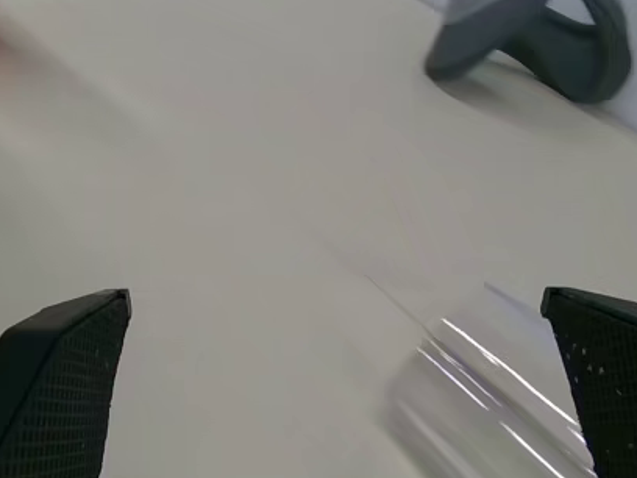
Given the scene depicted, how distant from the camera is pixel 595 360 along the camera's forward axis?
9.0 cm

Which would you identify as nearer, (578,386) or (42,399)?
(42,399)

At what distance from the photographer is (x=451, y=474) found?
25.3 centimetres

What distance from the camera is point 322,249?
329 millimetres

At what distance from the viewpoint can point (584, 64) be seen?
54.3cm

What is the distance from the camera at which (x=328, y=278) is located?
31.4cm

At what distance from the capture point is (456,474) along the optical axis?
0.254m

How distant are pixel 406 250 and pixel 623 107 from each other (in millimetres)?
335

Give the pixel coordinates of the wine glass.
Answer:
(517, 444)

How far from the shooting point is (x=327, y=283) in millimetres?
311

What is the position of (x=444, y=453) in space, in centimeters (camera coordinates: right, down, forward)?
(5.2, 9.0, 25.9)

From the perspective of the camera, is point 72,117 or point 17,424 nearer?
point 17,424

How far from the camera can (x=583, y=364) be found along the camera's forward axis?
9.4 cm

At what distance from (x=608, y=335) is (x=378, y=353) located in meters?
0.205

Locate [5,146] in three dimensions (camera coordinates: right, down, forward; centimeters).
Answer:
(-16.3, -4.8, 30.8)

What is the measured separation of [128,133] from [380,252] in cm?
15.9

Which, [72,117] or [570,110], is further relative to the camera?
[570,110]

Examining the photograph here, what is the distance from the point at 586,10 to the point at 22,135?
0.461 meters
